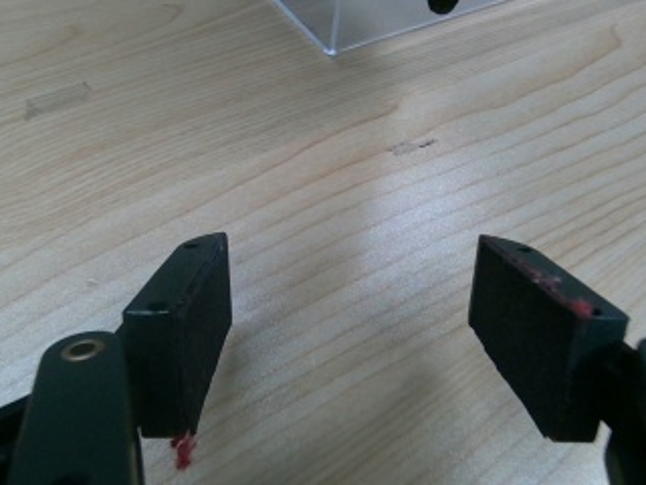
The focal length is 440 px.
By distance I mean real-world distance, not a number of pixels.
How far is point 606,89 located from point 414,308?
5.67 inches

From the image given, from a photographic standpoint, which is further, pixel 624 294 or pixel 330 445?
pixel 624 294

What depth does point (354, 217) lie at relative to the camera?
14.0 cm

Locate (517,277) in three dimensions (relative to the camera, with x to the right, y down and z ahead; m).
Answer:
(0.036, 0.007, 0.083)

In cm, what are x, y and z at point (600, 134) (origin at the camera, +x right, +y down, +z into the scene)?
(11.0, -4.3, 17.6)

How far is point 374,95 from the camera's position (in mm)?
171

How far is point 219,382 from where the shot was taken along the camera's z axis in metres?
0.108

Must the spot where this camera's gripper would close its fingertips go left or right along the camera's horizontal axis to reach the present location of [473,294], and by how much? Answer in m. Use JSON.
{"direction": "right", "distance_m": 0.028}

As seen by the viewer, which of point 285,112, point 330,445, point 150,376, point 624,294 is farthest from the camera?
point 285,112

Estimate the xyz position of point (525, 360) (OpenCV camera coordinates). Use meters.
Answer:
(0.037, 0.022, 0.081)

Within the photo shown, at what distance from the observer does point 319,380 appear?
4.39 inches

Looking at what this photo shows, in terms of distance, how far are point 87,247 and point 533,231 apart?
0.454 ft

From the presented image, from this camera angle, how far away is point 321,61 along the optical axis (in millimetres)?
179

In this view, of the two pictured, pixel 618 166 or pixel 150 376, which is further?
pixel 618 166

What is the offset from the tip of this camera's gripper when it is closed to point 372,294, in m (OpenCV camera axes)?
(0.008, 0.007, 0.012)

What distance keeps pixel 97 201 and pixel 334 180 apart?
74 mm

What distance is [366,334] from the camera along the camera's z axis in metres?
0.120

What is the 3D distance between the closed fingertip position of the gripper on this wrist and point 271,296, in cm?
2.3

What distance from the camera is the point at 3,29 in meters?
0.167

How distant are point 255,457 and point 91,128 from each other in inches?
4.64

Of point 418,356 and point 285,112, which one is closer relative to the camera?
point 418,356

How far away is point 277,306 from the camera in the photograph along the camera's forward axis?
4.75 inches

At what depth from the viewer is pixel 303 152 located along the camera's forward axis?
5.97 inches

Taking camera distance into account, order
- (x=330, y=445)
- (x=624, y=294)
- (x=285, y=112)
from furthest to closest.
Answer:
(x=285, y=112) → (x=624, y=294) → (x=330, y=445)

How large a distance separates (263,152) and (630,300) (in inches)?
4.92

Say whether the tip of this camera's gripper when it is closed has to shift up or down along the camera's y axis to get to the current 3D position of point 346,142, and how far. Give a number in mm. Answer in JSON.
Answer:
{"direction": "up", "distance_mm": 43}
